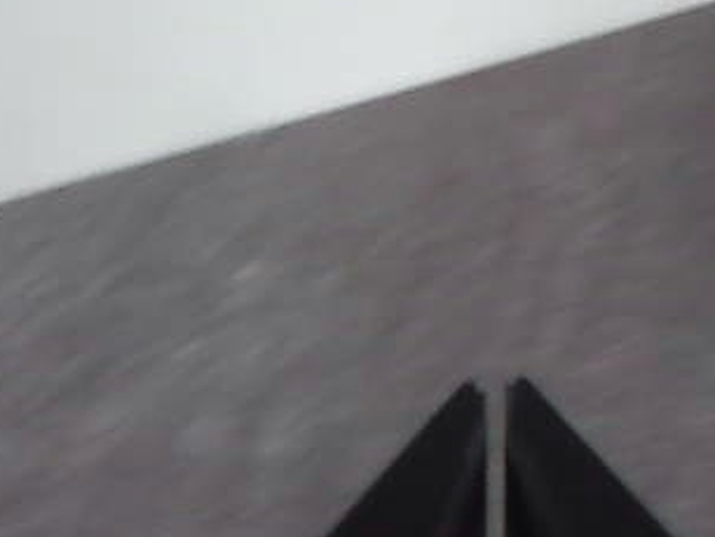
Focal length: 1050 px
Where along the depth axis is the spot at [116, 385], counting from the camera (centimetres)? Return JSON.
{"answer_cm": 71}
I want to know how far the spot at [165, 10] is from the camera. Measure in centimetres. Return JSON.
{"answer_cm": 87}
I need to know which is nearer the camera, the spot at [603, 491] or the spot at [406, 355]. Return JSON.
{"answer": "spot at [603, 491]"}
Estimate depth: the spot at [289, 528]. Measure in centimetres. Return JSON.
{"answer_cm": 53}
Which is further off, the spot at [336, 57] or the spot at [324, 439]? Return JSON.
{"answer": "spot at [336, 57]"}
